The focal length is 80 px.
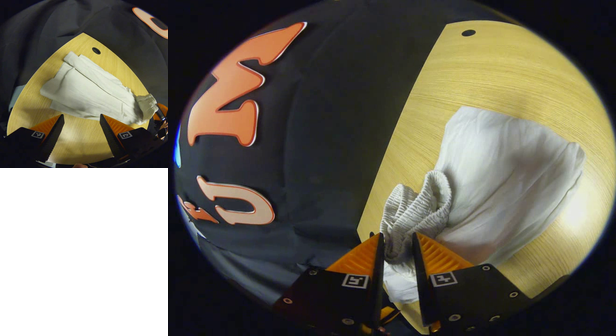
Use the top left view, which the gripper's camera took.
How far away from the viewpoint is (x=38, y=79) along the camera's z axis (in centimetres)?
18.2

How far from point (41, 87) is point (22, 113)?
0.099 metres

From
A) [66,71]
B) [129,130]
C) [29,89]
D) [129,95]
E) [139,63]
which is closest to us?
[129,130]

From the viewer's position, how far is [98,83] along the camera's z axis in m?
0.272

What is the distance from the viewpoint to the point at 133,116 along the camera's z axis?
1.077 ft

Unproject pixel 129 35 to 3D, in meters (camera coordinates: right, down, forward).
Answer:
(0.278, -0.335, 0.296)

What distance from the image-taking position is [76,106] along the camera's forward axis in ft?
0.670

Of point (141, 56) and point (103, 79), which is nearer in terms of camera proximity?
point (103, 79)

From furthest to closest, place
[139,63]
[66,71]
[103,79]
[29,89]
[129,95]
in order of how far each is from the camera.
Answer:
[139,63] > [129,95] > [103,79] > [66,71] > [29,89]

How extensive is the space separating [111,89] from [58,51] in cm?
27.9

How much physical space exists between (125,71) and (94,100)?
37.9cm

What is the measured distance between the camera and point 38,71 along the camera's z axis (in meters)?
0.189

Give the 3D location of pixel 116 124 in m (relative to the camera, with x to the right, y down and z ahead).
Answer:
(0.053, 0.074, 0.097)

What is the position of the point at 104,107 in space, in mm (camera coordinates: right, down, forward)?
(75, 97, 254)

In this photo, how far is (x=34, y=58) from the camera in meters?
0.419

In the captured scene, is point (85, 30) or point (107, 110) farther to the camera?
point (85, 30)

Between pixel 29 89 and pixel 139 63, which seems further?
pixel 139 63

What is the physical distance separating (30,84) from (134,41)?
0.571 m

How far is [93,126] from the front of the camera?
0.210 metres

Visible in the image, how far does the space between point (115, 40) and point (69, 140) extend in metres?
0.608

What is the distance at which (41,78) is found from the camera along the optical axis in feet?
0.611

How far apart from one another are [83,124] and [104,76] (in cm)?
22.0

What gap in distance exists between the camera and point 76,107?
20.4cm
